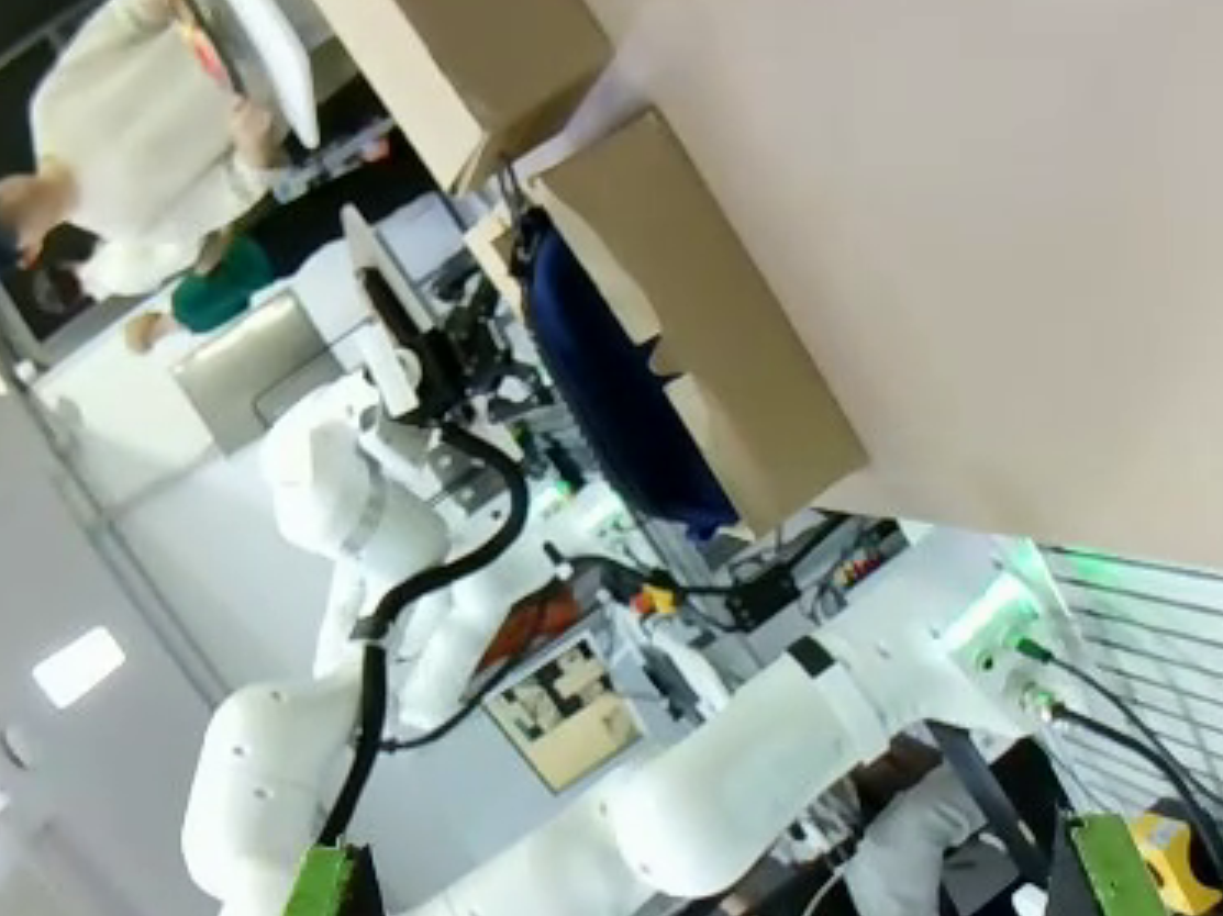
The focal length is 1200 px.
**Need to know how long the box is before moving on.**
~237 millimeters

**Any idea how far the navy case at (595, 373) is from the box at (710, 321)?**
~75 millimeters

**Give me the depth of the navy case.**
~684 millimeters

